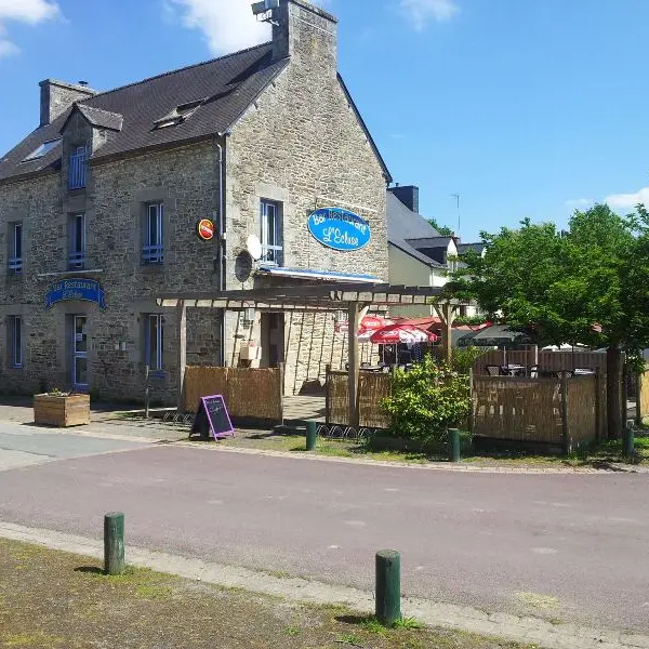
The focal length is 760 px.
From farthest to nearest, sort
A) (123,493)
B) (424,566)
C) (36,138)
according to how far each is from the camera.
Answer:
1. (36,138)
2. (123,493)
3. (424,566)

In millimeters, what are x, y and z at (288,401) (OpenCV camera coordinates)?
(-975, 2082, 20531)

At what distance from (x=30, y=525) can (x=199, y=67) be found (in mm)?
20047

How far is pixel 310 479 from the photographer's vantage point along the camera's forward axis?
11.3 m

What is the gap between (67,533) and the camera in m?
8.21

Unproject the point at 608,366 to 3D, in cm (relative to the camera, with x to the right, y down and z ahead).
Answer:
(528, 78, 1420)

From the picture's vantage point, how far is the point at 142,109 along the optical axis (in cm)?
2483

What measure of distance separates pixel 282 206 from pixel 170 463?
10630mm

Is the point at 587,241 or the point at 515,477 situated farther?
the point at 587,241

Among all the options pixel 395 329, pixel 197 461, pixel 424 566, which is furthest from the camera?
pixel 395 329

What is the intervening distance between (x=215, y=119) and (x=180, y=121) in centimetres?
177

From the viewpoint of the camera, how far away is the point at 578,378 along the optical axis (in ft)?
43.7

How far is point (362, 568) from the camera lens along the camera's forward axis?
22.6 feet

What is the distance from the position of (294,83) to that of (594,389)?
43.1 feet

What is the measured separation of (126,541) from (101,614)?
89.9 inches

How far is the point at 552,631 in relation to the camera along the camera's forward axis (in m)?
5.39

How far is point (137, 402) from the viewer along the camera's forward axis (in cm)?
2167

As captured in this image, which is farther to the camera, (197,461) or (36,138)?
(36,138)

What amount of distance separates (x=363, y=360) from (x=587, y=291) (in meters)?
13.1

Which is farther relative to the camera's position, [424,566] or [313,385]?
[313,385]

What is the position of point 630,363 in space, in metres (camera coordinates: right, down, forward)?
(5.98, 0.77, 14.91)

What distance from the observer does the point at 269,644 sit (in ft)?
16.6

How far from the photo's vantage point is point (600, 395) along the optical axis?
14125 millimetres
